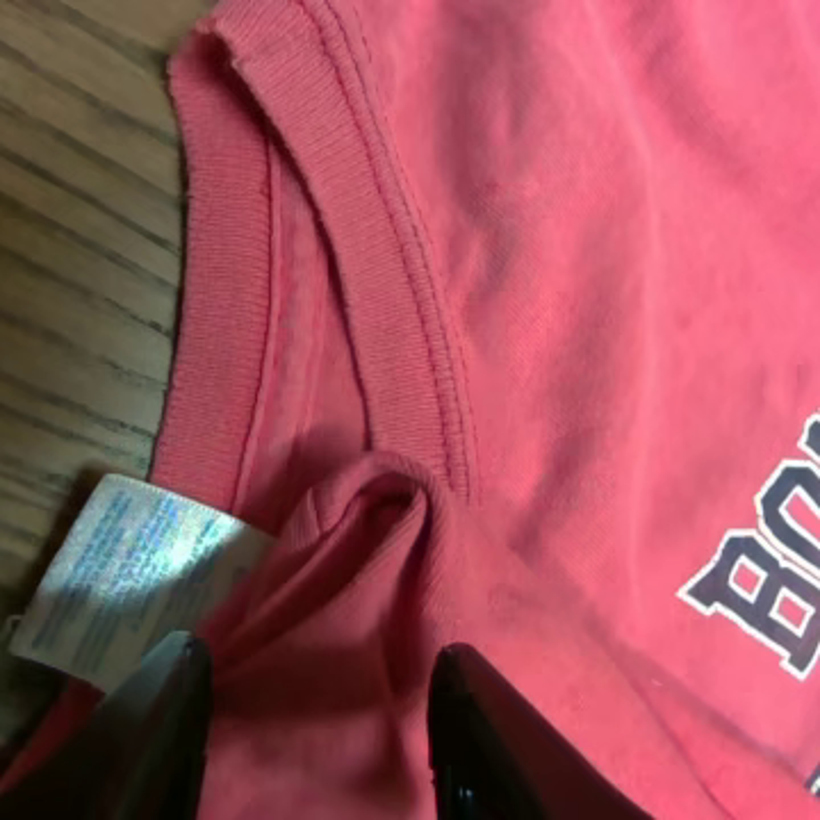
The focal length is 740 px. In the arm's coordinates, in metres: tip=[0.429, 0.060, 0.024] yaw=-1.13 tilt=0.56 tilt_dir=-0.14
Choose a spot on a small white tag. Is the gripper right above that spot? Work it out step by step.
Small white tag: pixel (158, 554)
Going straight down, the gripper lands at: (270, 622)
Error right in the image ≈ -0.018 m
Error up in the image ≈ 0.011 m
Image right, in the arm's axes = (cos(yaw), sin(yaw)) = (cos(-1.13), sin(-1.13)) = (0.427, -0.904)
Image up, in the arm's axes = (-sin(yaw), cos(yaw)) = (0.904, 0.427)
Move = error right * image right + error up * image up = -0.018 * (0.427, -0.904) + 0.011 * (0.904, 0.427) = (0.002, 0.021) m
New position = tip + move = (0.429, 0.060) + (0.002, 0.021) = (0.431, 0.081) m
Length of the move = sqrt(0.002^2 + 0.021^2) = 0.021 m
Lined up (within 0.02 m)? 0.021 >= 0.02, so no
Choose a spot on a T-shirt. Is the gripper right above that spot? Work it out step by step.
T-shirt: pixel (613, 395)
Going straight down, the gripper lands at: (270, 622)
Error right in the image ≈ 0.072 m
Error up in the image ≈ 0.037 m
Image right, in the arm's axes = (cos(yaw), sin(yaw)) = (cos(-1.13), sin(-1.13)) = (0.427, -0.904)
Image up, in the arm's axes = (-sin(yaw), cos(yaw)) = (0.904, 0.427)
Move = error right * image right + error up * image up = 0.072 * (0.427, -0.904) + 0.037 * (0.904, 0.427) = (0.064, -0.049) m
New position = tip + move = (0.429, 0.060) + (0.064, -0.049) = (0.493, 0.011) m
Length of the move = sqrt(0.064^2 + (-0.049)^2) = 0.081 m
Lined up (within 0.02 m)? 0.081 >= 0.02, so no
